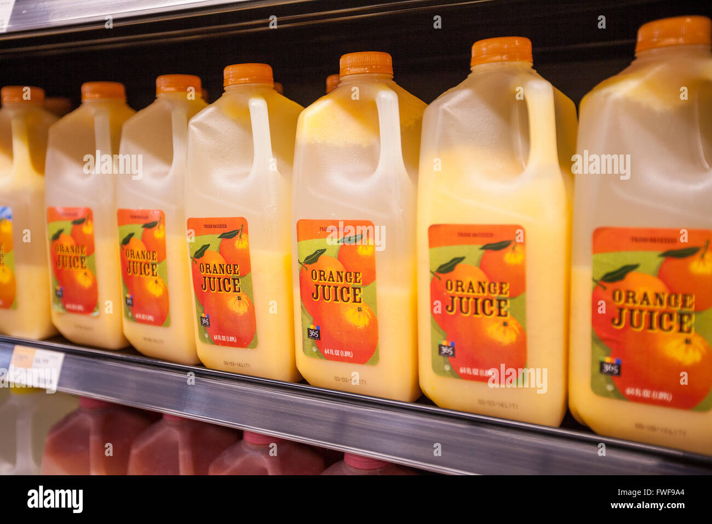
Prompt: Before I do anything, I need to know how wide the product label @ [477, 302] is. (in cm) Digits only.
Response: 6.2

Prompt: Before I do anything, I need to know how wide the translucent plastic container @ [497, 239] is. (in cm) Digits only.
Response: 9.7

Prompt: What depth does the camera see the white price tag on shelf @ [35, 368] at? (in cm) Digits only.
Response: 59.4

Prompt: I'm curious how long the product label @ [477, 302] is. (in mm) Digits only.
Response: 102

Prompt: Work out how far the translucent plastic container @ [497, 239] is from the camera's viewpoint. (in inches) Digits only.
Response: 17.7

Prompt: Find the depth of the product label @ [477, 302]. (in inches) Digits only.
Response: 18.0

